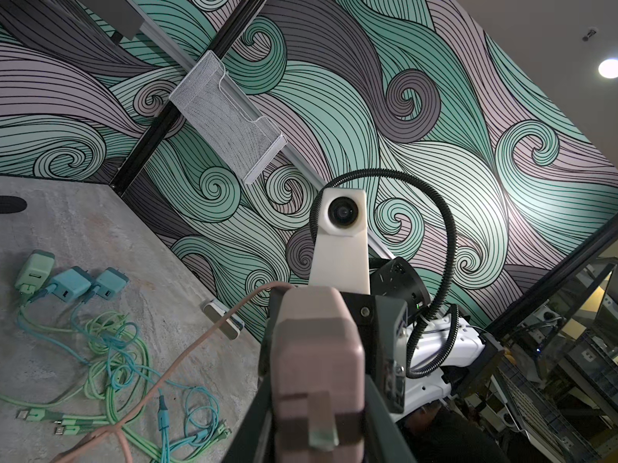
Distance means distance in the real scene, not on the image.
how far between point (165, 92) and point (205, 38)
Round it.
Looks like 17 centimetres.
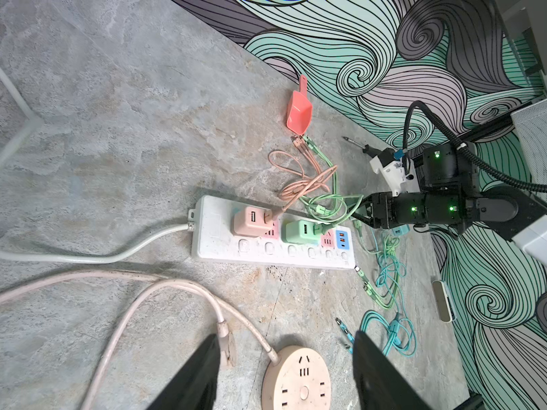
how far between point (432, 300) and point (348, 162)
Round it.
Looks like 44 centimetres.
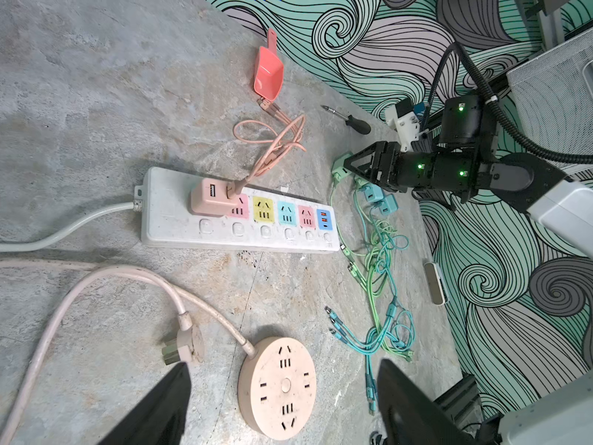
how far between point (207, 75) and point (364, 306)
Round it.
Looks like 46 centimetres.
